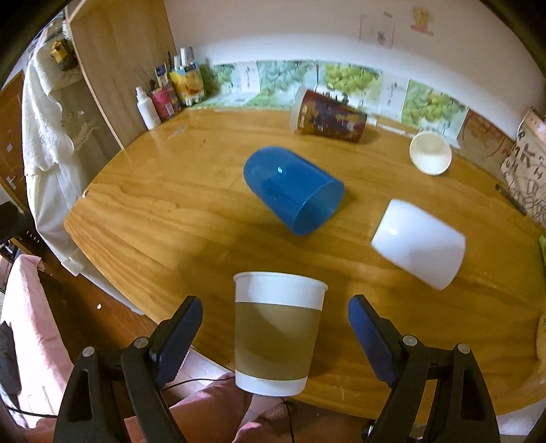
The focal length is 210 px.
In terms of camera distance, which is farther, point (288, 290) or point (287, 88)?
point (287, 88)

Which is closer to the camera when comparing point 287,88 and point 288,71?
point 288,71

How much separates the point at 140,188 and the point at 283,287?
319 millimetres

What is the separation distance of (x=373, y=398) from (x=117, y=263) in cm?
33.6

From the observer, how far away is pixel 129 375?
0.048 metres

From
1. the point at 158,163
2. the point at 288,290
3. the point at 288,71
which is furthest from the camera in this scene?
the point at 288,71

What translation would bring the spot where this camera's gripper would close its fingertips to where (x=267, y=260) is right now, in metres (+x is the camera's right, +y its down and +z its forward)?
(-0.010, -0.016, 0.084)

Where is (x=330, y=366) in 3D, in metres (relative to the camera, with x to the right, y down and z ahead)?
(0.047, 0.110, 0.154)

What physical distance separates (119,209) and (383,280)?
1.304 feet

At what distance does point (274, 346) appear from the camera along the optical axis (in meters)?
0.118

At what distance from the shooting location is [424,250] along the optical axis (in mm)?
154

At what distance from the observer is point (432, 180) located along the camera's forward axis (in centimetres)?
25.6

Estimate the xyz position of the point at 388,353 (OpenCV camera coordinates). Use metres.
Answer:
(0.043, 0.044, 0.064)

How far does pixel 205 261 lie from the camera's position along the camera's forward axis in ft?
0.714

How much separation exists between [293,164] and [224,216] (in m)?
0.104

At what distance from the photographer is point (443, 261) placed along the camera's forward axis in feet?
0.470

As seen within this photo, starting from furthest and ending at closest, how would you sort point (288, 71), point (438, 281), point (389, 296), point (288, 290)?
point (288, 71) → point (389, 296) → point (438, 281) → point (288, 290)

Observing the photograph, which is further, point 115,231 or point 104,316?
point 104,316

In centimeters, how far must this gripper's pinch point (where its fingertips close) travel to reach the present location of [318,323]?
3.7

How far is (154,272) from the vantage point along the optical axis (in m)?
0.216

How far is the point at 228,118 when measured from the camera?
39.2 centimetres

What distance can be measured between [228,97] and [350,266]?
538mm

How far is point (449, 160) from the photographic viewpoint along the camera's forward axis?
22.1 centimetres

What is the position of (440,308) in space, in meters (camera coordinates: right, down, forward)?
(0.173, 0.072, 0.164)

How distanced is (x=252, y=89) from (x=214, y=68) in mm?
136

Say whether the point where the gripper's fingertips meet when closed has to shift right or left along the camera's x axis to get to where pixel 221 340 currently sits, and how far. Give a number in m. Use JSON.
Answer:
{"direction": "left", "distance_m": 0.052}

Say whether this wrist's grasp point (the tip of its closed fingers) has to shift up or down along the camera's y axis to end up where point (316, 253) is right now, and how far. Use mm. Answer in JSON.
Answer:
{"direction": "up", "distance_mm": 23}
